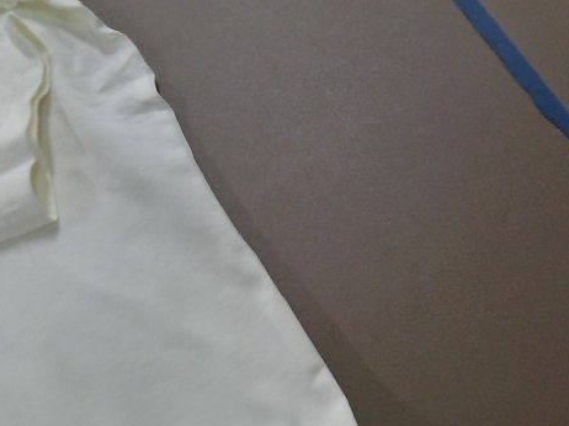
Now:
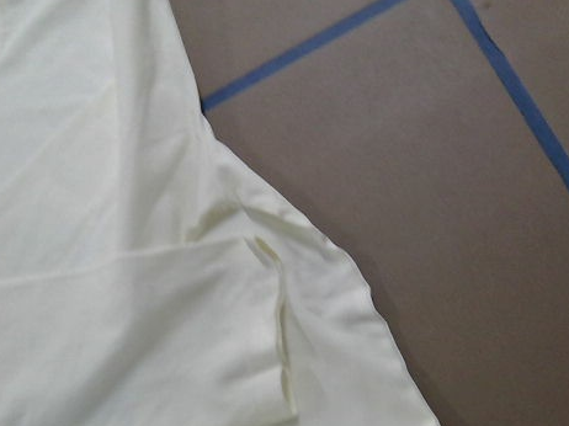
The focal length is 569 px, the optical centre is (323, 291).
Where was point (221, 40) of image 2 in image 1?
out of view
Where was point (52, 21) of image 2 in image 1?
out of view
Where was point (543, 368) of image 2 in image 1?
[494, 285]
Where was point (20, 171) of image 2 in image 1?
out of view
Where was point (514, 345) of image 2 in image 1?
[454, 259]
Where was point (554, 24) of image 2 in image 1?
out of view
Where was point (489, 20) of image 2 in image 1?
out of view
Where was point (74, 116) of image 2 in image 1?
out of view
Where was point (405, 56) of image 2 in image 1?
out of view
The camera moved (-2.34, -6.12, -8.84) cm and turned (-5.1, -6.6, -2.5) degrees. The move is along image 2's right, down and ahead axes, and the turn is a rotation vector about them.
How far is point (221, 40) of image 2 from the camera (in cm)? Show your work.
Match in image 1: out of view, so can't triangulate
Depth by eye ~ 39.4 cm
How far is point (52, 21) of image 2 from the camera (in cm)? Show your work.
Match in image 1: out of view, so can't triangulate
Depth by eye ~ 42.8 cm
